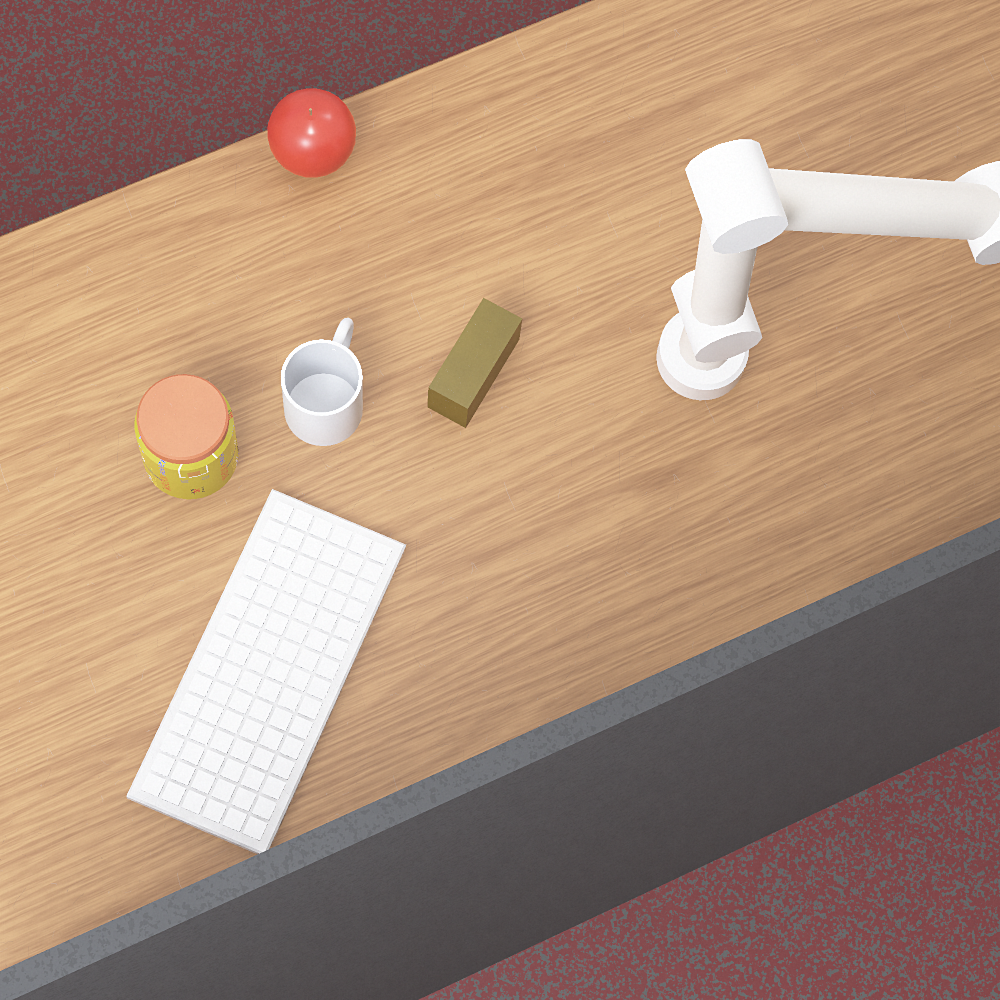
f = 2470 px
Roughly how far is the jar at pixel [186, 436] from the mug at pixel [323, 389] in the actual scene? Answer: Somewhere around 0.17 m.
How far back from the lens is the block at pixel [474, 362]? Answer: That's 2.20 m.
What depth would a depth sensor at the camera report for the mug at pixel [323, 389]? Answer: The camera is 2.23 m from the mug at pixel [323, 389].
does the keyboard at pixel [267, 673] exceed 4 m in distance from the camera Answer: nope
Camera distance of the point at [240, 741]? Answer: Approximately 2.12 m.
